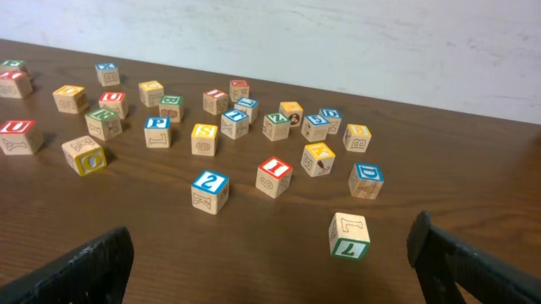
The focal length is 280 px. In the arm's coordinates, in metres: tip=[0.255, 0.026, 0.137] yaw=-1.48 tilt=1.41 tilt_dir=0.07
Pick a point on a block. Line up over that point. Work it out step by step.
Block: at (211, 184)
Going straight down, the gripper lands: below the image
Error right in the image ≈ -0.046 m
Error up in the image ≈ 0.152 m
Image right, in the arm's axes = (cos(yaw), sin(yaw)) = (cos(-1.48), sin(-1.48)) = (0.091, -0.996)
Image up, in the arm's axes = (-sin(yaw), cos(yaw)) = (0.996, 0.091)
Move = error right × image right + error up × image up = -0.046 × (0.091, -0.996) + 0.152 × (0.996, 0.091) = (0.147, 0.060) m
New position = tip + move = (0.255, 0.026) + (0.147, 0.060) = (0.402, 0.086) m
Length of the move = √(0.147² + 0.060²) = 0.159 m
Lined up to begin with (within 0.02 m)? 0.159 ≥ 0.02, so no
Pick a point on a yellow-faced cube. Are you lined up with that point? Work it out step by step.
Yellow-faced cube: at (318, 154)
Going straight down, the gripper lands: below the image
Error right in the image ≈ 0.074 m
Error up in the image ≈ 0.225 m
Image right, in the arm's axes = (cos(yaw), sin(yaw)) = (cos(-1.48), sin(-1.48)) = (0.091, -0.996)
Image up, in the arm's axes = (-sin(yaw), cos(yaw)) = (0.996, 0.091)
Move = error right × image right + error up × image up = 0.074 × (0.091, -0.996) + 0.225 × (0.996, 0.091) = (0.231, -0.053) m
New position = tip + move = (0.255, 0.026) + (0.231, -0.053) = (0.486, -0.027) m
Length of the move = √(0.231² + (-0.053)²) = 0.237 m
Lined up (within 0.02 m)? 0.237 ≥ 0.02, so no
